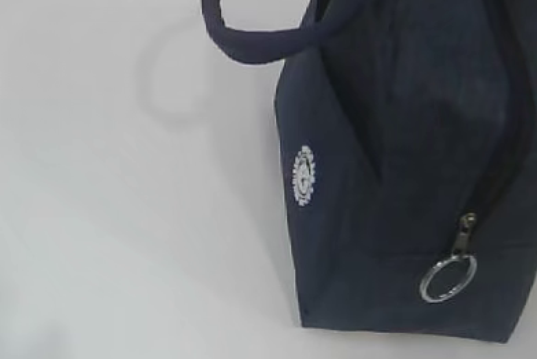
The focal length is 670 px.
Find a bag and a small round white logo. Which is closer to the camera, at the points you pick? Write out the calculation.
Bag: at (441, 94), depth ≈ 28.6 cm
Small round white logo: at (304, 162), depth ≈ 39.2 cm
Comparison: 28.6 < 39.2
Answer: bag
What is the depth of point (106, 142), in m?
0.476
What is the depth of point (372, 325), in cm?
38.2
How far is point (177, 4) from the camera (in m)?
0.569
